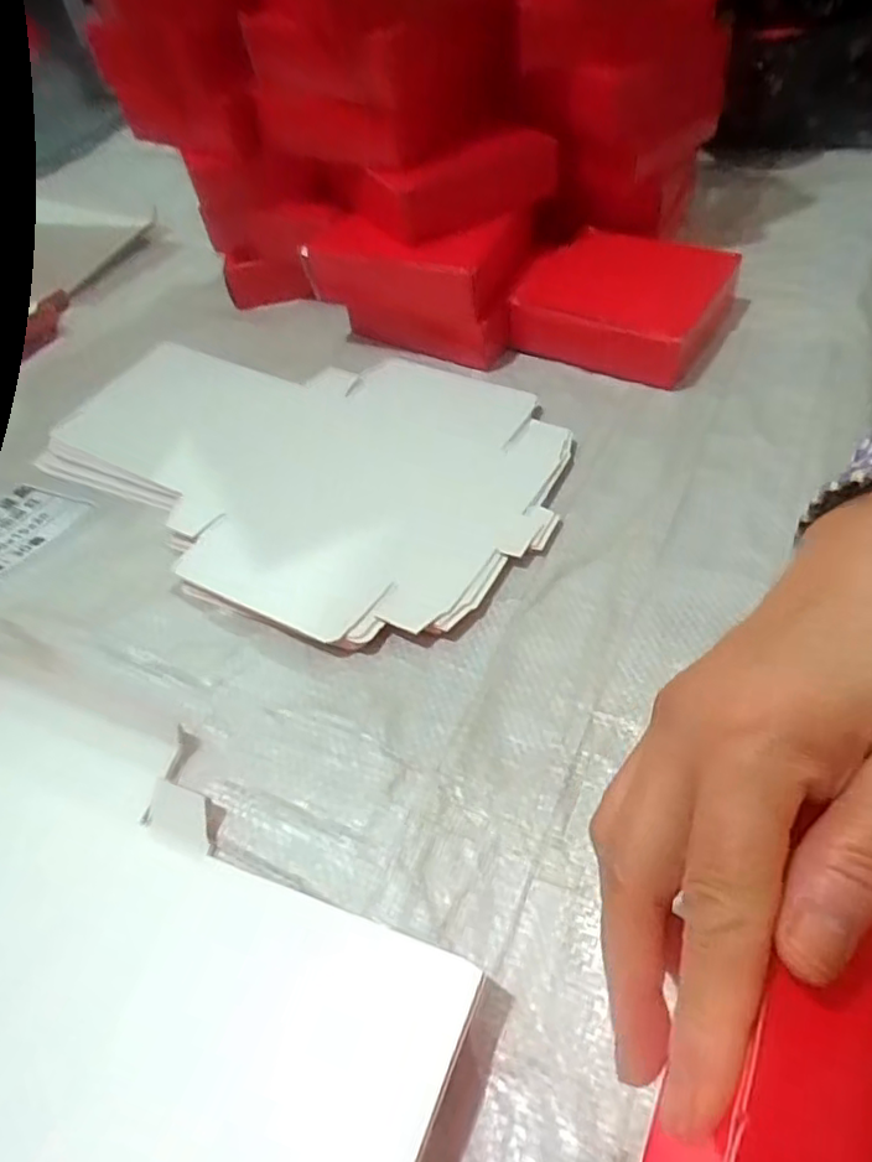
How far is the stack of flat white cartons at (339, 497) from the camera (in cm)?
48.9
